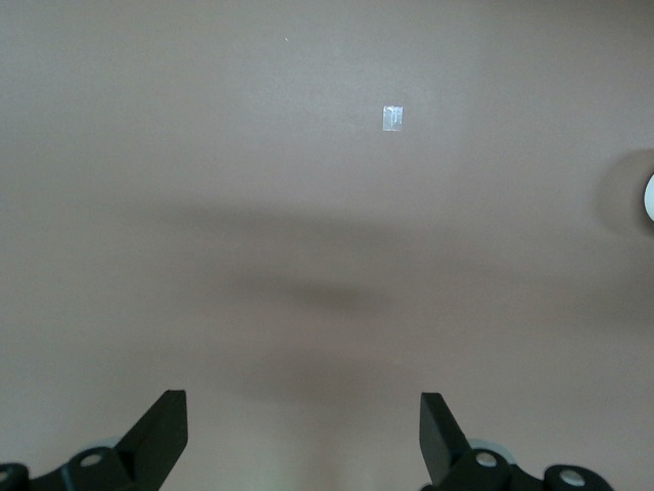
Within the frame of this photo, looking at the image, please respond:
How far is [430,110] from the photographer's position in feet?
1.657

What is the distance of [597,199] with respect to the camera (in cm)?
53.7

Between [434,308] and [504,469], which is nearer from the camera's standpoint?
[504,469]

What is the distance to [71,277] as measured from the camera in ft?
1.822

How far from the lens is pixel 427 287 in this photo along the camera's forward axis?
22.30 inches

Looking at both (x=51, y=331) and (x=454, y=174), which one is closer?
(x=454, y=174)

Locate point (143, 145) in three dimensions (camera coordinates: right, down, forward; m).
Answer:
(-0.242, -0.135, 0.511)

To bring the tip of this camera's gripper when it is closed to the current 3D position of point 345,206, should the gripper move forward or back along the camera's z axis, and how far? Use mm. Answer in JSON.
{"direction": "forward", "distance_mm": 371}

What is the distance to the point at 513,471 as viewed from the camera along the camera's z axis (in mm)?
101

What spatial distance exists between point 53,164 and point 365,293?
1.481ft

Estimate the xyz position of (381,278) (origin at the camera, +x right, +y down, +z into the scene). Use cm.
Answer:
(7.3, 4.1, 56.2)

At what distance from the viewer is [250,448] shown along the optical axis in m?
0.634

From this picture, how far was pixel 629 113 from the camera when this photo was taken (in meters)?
0.508

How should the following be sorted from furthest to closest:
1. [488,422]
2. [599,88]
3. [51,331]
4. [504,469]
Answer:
[488,422] → [51,331] → [599,88] → [504,469]

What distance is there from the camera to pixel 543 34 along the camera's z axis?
0.483m

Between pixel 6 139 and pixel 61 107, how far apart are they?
3.38 inches

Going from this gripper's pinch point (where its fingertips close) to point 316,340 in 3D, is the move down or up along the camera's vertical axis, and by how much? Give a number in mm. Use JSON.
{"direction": "down", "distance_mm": 71}

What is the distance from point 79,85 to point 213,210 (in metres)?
0.222

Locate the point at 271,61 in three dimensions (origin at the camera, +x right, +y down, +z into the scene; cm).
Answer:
(-7.3, -23.3, 48.8)

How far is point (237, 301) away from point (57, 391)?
1.054 ft

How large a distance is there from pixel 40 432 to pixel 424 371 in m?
0.610

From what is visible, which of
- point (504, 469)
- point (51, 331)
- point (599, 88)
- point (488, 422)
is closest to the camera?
point (504, 469)

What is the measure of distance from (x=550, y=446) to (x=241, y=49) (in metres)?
0.750

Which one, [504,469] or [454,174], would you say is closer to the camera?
[504,469]

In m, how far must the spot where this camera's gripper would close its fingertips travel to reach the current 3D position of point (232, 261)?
0.410

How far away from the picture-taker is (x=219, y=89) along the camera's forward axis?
1.625 feet

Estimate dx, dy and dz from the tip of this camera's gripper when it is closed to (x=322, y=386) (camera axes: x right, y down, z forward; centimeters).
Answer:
(-0.2, 14.6, 44.1)
